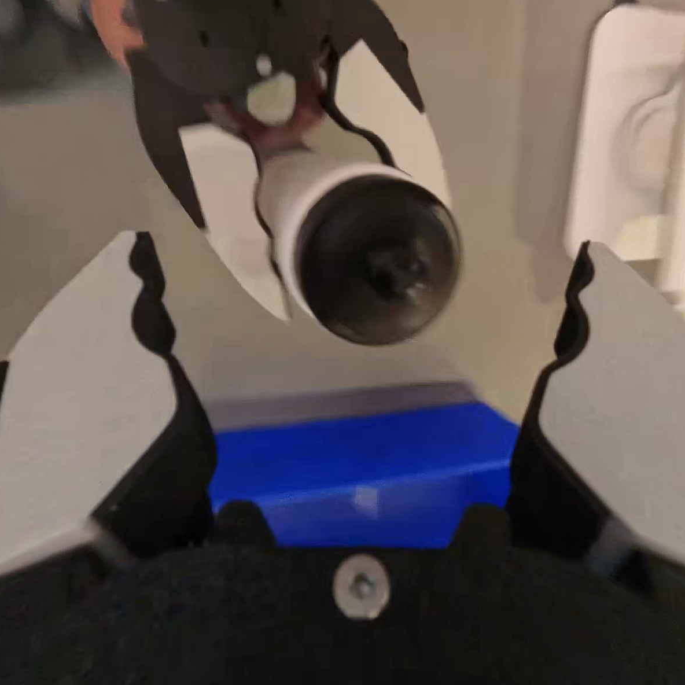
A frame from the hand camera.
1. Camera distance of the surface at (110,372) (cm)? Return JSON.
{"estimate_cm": 8.3}
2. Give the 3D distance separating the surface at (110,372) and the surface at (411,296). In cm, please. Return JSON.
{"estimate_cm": 11.0}
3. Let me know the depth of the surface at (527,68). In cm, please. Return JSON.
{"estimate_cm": 34.7}
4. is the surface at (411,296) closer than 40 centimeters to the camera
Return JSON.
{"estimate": true}
